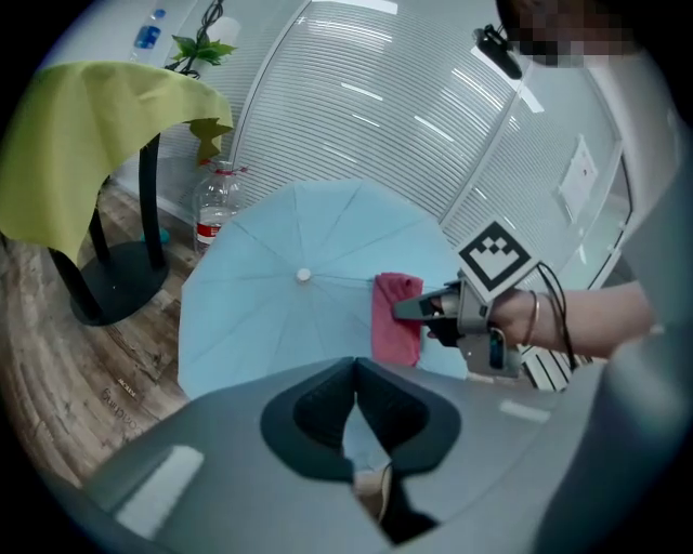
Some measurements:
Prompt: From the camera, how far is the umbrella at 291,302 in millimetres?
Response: 254 millimetres.

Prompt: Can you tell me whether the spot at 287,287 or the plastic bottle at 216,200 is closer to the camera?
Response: The spot at 287,287.

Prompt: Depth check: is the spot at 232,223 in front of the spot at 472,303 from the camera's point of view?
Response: No.

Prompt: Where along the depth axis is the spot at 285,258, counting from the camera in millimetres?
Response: 289 millimetres.

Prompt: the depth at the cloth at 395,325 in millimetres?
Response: 246 millimetres.

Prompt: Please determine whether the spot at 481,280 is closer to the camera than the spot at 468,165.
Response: Yes.

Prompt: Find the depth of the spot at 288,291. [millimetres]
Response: 260 millimetres.

